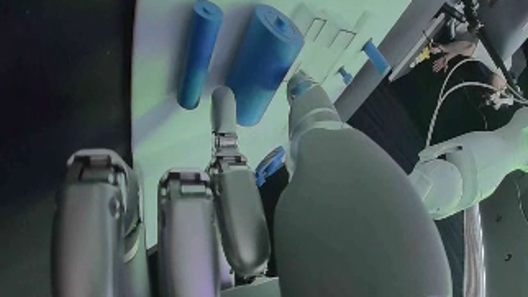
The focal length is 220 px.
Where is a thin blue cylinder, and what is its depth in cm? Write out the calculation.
Location: (197, 54)
Opposite edges: (188, 109), (210, 1)
Apparent size = √((210 - 188)² + (109 - 1)²) = 110 px
Actual size ≈ 4.9 cm
Distance = focal length × actual size / apparent size = 220 × 4.9 / 110 = 9.8 cm
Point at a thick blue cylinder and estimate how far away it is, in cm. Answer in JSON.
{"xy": [263, 63], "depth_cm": 11.4}
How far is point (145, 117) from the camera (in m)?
0.118
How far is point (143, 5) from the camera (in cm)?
7.2
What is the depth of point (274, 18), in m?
0.109
